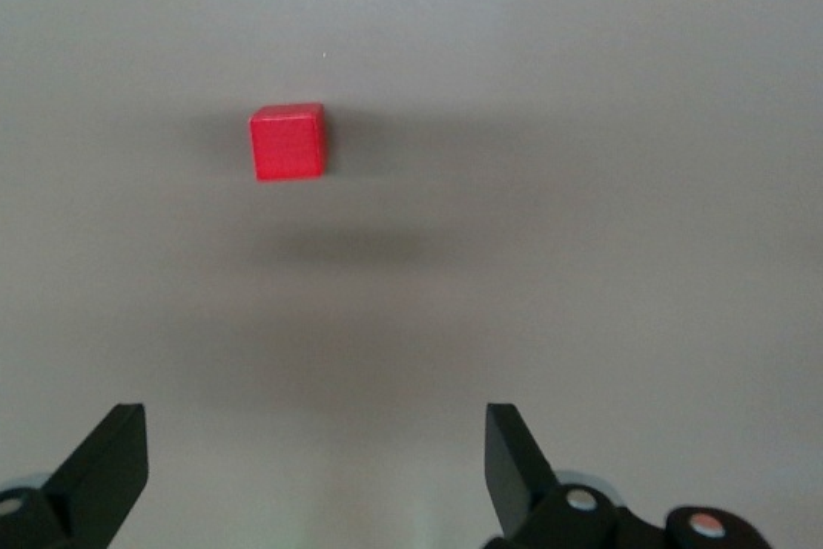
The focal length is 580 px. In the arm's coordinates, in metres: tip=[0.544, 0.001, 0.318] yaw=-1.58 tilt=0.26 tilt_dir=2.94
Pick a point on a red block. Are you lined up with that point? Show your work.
Red block: at (286, 132)
Going straight down, the gripper lands at: (358, 145)
Error right in the image ≈ -0.049 m
Error up in the image ≈ 0.022 m
Image right, in the arm's axes = (cos(yaw), sin(yaw)) = (cos(-1.58), sin(-1.58)) = (-0.009, -1.000)
Image up, in the arm's axes = (-sin(yaw), cos(yaw)) = (1.000, -0.009)
Move = error right * image right + error up * image up = -0.049 * (-0.009, -1.000) + 0.022 * (1.000, -0.009) = (0.022, 0.049) m
Target = tip + move = (0.544, 0.001) + (0.022, 0.049) = (0.566, 0.050) m
Distance to move = sqrt(0.022^2 + 0.049^2) = 0.054 m
Lined up (within 0.02 m)? 0.054 >= 0.02, so no
